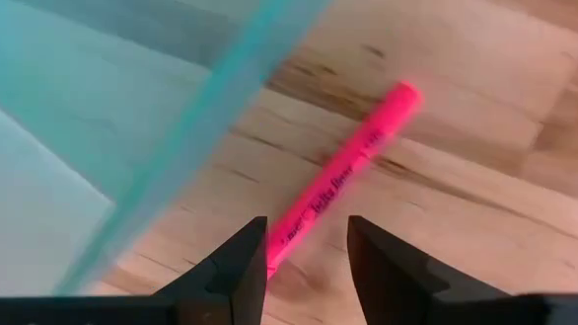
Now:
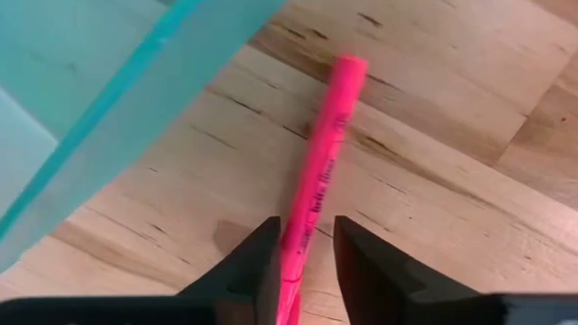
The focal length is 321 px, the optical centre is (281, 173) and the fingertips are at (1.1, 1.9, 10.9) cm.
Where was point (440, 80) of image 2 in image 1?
[449, 99]
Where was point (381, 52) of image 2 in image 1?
[385, 80]
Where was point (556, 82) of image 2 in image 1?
[569, 87]
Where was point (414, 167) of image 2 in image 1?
[433, 183]
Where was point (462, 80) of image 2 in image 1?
[471, 96]
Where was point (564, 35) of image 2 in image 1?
[567, 41]
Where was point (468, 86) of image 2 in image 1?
[477, 101]
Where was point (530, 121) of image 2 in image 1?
[547, 127]
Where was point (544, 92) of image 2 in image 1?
[557, 98]
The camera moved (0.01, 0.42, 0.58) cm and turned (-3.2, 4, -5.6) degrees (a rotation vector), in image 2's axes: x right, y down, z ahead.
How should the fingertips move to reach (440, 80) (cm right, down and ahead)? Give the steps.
Same point in image 1: (449, 99)
Lens distortion: small
Corrected for the turn = (449, 99) rotated by (3.2, -4, 5.6) degrees = (430, 98)
Disparity in y = 98 - 80 = 18 px
Pixels from centre = 98 - 173 = -75 px
Depth = (focal length * move down - pixels from centre * move ahead) / disparity = (321 * 0.42 - (-75) * 0.58) / 18 = (134.82 - (-43.5)) / 18 = 178.32 / 18 = 9.9 cm
Right of the camera = (x - centre x) * depth / focal length = (440 - 281) * 9.9 / 321 = 4.9 cm
Down from the camera = (y - centre y) * depth / focal length = (80 - 173) * 9.9 / 321 = -2.9 cm
From the fingertips = (right, down, depth) - fingertips = (4.9, -2.9, 9.9) - (1.1, 1.9, 10.9) = (3.8, -4.8, -1.0) cm
Is that point where the fingertips would close? no
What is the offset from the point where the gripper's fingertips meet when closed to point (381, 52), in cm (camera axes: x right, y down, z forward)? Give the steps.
Same point in image 1: (385, 80)
Lens distortion: small
Corrected for the turn = (385, 80) rotated by (3.2, -4, 5.6) degrees = (372, 72)
Disparity in y = 72 - 52 = 20 px
Pixels from centre = 72 - 173 = -101 px
Depth = (focal length * move down - pixels from centre * move ahead) / disparity = (321 * 0.42 - (-101) * 0.58) / 20 = (134.82 - (-58.58)) / 20 = 193.4 / 20 = 9.7 cm
Right of the camera = (x - centre x) * depth / focal length = (381 - 281) * 9.7 / 321 = 3.0 cm
Down from the camera = (y - centre y) * depth / focal length = (52 - 173) * 9.7 / 321 = -3.7 cm
From the fingertips = (right, down, depth) - fingertips = (3.0, -3.7, 9.7) - (1.1, 1.9, 10.9) = (1.9, -5.6, -1.2) cm
Is that point where the fingertips would close? no
